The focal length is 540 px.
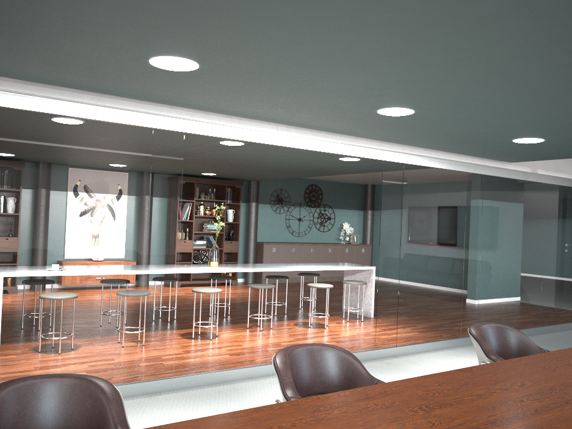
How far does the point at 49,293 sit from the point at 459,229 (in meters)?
4.10

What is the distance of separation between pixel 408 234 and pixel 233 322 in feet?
8.28

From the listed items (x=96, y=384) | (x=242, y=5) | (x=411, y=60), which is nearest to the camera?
(x=96, y=384)

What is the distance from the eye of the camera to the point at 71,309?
11.6ft

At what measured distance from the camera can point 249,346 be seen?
5380mm

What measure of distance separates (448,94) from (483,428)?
6.86 feet

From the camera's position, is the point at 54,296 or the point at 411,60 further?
the point at 54,296

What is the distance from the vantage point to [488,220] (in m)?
6.06

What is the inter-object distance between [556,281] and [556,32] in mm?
5601

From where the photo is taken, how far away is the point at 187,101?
363cm

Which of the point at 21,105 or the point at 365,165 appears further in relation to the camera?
the point at 365,165

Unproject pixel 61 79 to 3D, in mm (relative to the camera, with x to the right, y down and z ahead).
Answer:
(-1313, -788, 3182)

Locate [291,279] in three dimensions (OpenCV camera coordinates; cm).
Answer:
(11, 135, 1120)

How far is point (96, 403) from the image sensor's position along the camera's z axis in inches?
63.0

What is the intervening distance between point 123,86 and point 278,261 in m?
7.97

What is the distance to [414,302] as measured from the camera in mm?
5383

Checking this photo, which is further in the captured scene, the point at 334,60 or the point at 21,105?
the point at 21,105

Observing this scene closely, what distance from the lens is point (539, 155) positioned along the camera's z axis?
17.8 ft

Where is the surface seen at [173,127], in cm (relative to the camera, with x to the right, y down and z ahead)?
(-81, -62, 389)

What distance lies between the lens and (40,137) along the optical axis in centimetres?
341

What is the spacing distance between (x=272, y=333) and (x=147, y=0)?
4.63 metres

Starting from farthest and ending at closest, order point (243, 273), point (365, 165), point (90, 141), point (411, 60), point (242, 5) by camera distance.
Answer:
point (243, 273), point (365, 165), point (90, 141), point (411, 60), point (242, 5)

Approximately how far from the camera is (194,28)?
2227 mm
